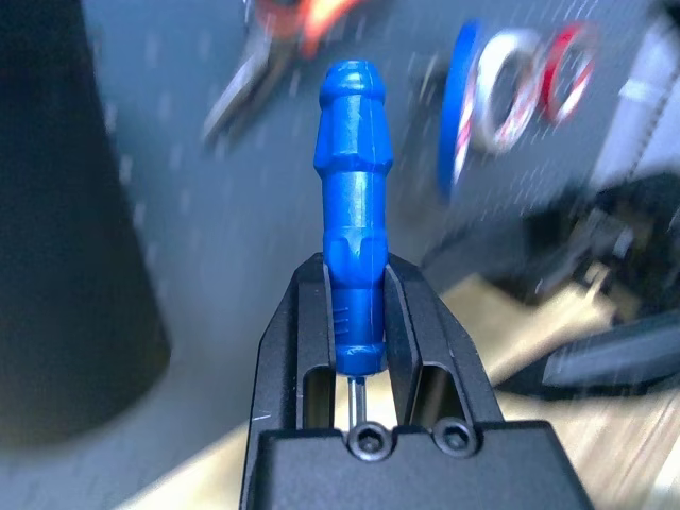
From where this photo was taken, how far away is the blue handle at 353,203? 11.5 cm
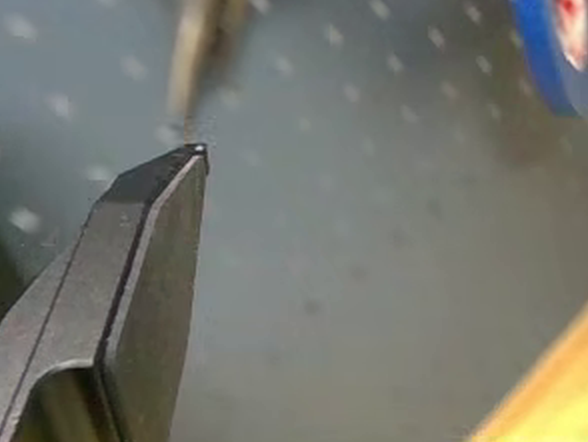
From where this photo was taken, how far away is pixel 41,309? 9.2 cm
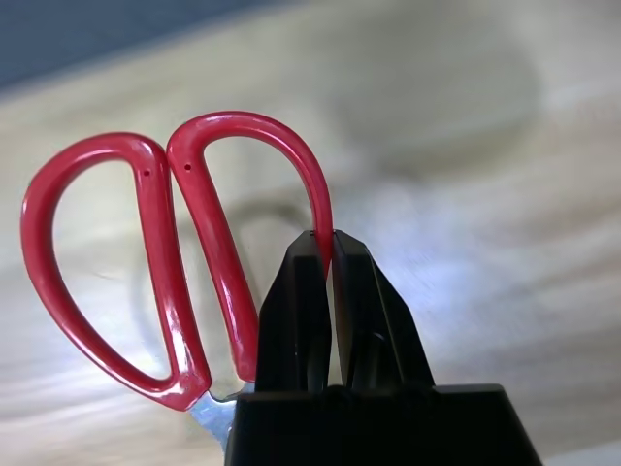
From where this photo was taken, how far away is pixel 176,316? 11.8 cm
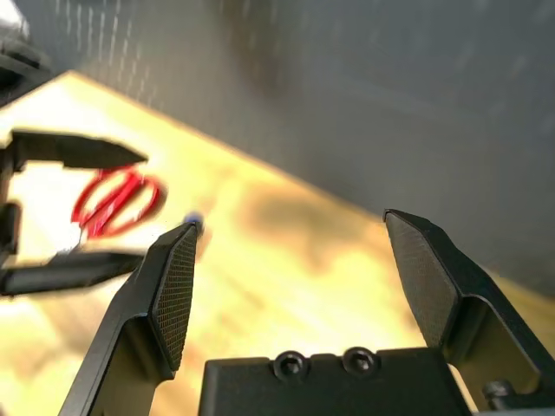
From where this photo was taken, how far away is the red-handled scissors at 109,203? 32.2 cm
